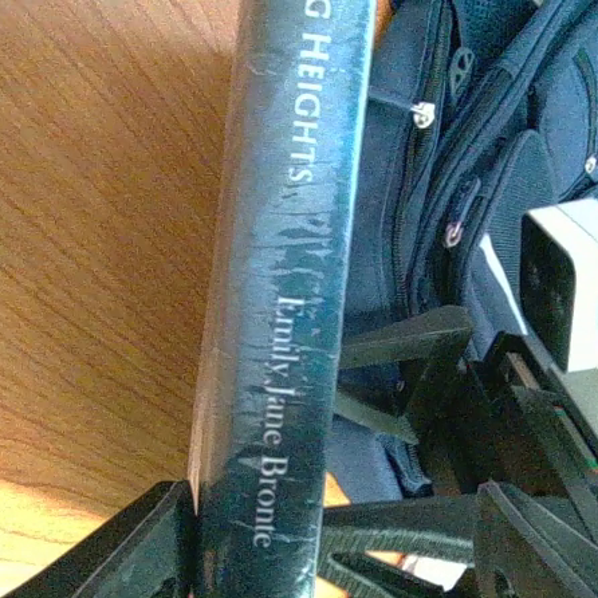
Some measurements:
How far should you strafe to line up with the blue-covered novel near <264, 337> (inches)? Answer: Left: 0.4in.
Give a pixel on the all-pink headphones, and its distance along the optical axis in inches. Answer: I can't spot any all-pink headphones.
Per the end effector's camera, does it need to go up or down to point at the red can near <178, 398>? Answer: The camera can't see the red can from here.
